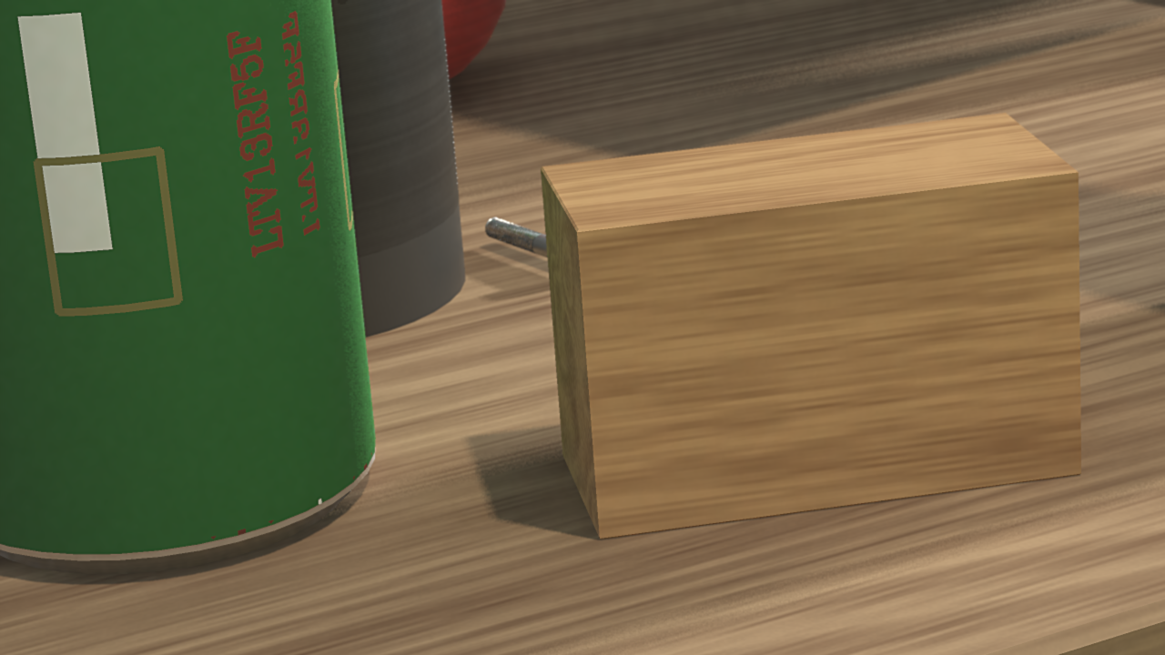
width of the block, in cm? Number only.
7.7
